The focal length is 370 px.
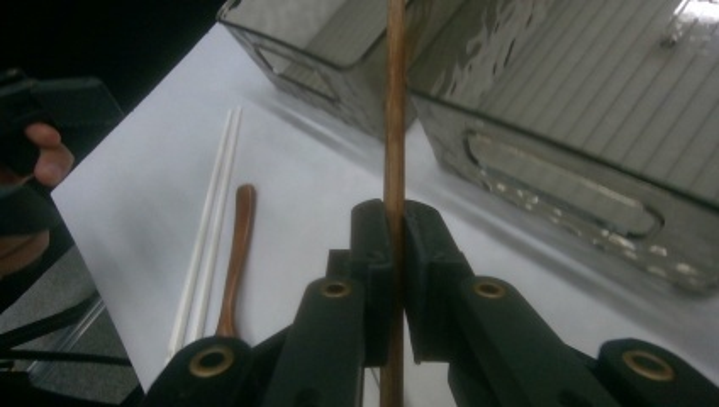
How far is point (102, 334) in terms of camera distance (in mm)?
1201

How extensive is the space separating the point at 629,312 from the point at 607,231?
0.133ft

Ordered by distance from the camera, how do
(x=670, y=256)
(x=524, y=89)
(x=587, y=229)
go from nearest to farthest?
(x=670, y=256) < (x=587, y=229) < (x=524, y=89)

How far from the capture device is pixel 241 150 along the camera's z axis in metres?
0.32

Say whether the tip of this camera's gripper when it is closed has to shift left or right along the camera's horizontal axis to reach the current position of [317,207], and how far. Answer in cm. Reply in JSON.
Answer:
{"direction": "left", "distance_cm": 3.8}

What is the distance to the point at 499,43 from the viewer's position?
0.750 feet

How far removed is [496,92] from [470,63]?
4.0 cm

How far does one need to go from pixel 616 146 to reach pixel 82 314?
1516 mm

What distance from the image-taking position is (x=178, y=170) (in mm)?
337

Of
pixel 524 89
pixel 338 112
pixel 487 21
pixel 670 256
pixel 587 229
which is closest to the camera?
pixel 670 256

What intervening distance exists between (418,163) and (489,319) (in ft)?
0.62

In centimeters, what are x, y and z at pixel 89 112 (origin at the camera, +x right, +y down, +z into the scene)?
(-15.6, -5.2, 21.1)

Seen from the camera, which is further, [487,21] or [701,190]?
[487,21]

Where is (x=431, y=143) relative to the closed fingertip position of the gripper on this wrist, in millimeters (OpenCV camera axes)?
(32, -41, 98)

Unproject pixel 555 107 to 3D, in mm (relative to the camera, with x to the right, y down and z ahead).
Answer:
(119, -58, 222)

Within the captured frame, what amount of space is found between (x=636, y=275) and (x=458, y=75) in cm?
13.6

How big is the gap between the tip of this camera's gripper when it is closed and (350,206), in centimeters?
14.0

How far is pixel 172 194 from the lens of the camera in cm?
32.7

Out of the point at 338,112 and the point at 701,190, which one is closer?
the point at 701,190

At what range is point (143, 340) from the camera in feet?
0.88

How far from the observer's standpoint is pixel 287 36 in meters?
0.33

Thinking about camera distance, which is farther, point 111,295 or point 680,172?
point 111,295

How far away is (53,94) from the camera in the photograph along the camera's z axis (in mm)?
201

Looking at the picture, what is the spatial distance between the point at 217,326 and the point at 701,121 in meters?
0.30

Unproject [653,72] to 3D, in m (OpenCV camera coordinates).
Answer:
(0.168, -0.075, 0.208)

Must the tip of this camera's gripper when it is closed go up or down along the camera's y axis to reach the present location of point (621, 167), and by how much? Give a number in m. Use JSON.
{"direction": "up", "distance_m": 0.019}

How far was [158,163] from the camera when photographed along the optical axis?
1.160ft
